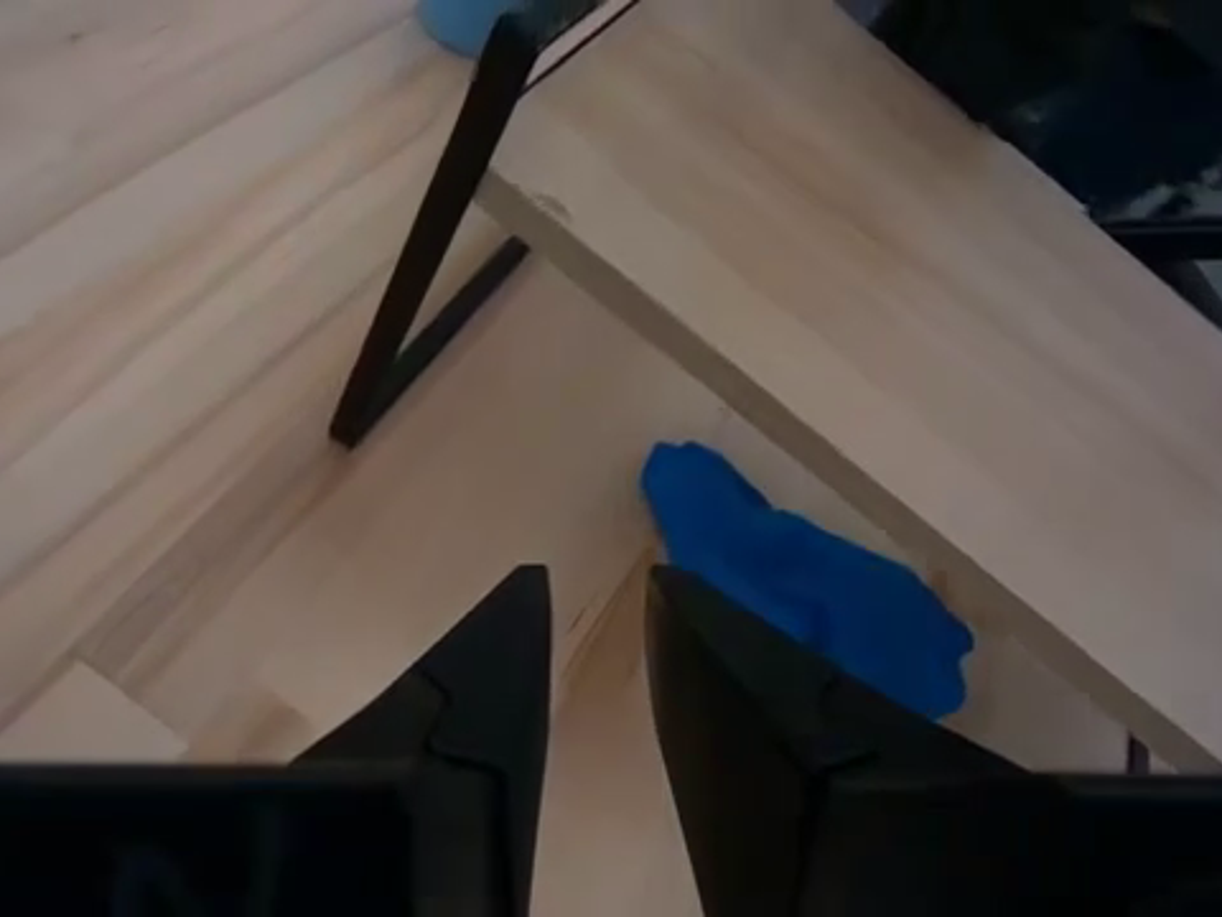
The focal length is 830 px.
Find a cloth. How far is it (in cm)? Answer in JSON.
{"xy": [821, 587], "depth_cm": 34.2}
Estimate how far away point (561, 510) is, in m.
0.334
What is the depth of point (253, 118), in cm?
35.9
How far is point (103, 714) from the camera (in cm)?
23.9
